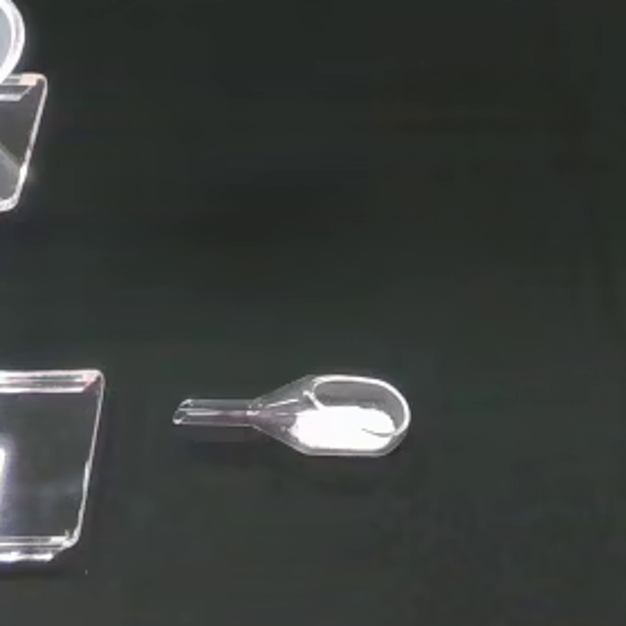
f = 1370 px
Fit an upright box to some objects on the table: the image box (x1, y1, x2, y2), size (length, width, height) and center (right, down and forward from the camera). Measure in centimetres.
1. clear plastic scoop: [173, 375, 411, 455]; [10.3, 2.7, 1.9]; [-0.9, 4.5, 63.0] cm

